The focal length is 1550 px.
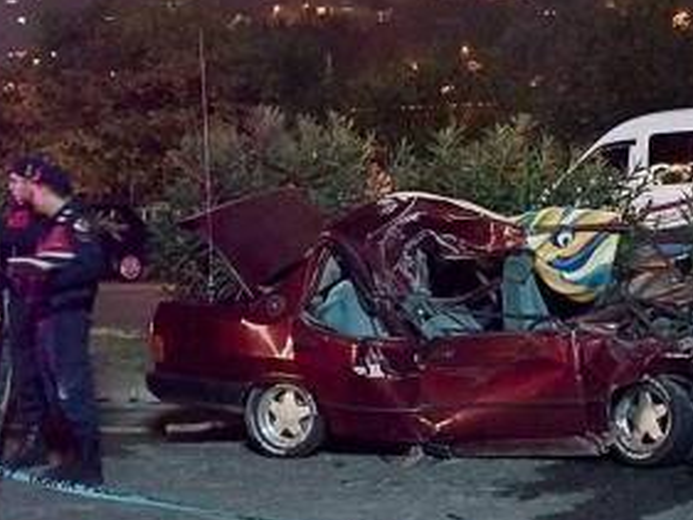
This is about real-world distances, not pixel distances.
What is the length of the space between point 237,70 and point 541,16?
32.6m

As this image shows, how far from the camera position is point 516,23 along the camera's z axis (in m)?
71.7

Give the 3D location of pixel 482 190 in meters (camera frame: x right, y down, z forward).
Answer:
(1.15, -0.59, 13.13)

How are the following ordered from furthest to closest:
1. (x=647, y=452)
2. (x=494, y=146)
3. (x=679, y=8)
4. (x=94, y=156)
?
(x=679, y=8) > (x=94, y=156) > (x=494, y=146) > (x=647, y=452)

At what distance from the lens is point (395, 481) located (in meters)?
8.63

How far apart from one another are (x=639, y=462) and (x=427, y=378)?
4.27ft

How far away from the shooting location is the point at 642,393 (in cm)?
848

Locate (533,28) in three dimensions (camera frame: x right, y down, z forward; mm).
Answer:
(8337, -10346, 68610)

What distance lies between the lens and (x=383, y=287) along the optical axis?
925 centimetres

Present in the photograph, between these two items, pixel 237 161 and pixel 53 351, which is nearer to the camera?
pixel 53 351

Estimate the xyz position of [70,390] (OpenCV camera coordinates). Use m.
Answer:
(-1.47, 0.70, 8.49)

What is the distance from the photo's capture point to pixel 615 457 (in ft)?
28.3

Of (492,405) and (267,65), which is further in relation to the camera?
(267,65)

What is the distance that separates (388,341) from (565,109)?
112 ft

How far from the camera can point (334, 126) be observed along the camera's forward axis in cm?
1428

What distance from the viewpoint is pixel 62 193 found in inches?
341

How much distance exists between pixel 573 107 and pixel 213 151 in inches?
1152

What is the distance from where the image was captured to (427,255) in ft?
31.4

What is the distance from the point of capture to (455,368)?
346 inches

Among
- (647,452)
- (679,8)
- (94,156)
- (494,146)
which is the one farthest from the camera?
(679,8)

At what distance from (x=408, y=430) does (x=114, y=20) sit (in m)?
33.0

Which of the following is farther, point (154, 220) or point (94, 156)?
point (94, 156)

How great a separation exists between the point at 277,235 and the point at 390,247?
827mm
